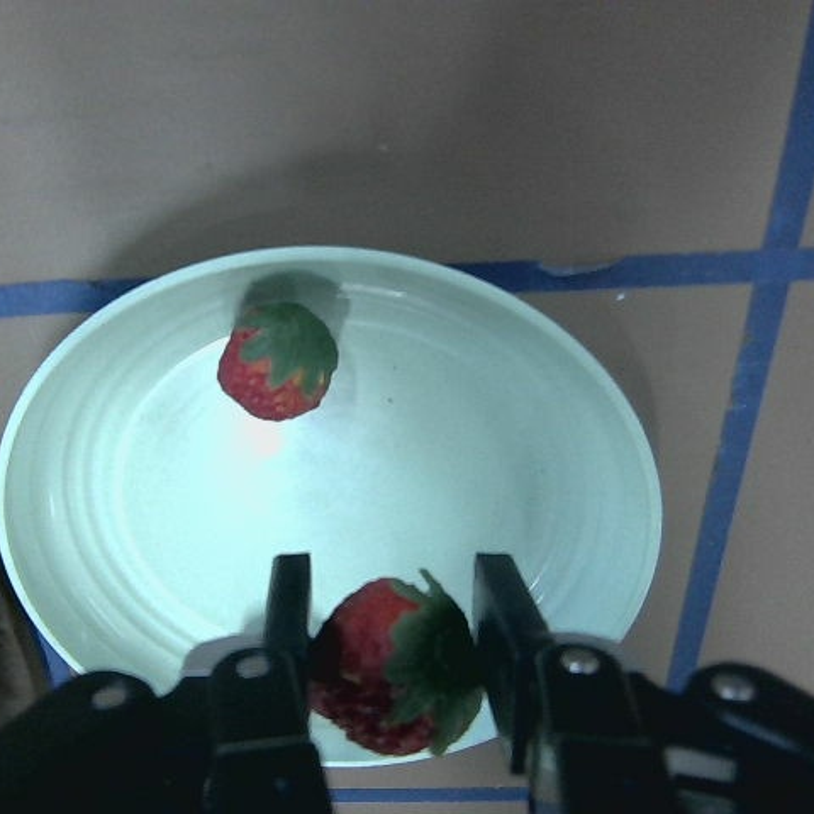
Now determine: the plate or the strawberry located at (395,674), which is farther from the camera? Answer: the plate
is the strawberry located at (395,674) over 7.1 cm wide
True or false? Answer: false
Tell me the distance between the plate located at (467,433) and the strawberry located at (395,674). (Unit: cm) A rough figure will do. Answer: 11 cm
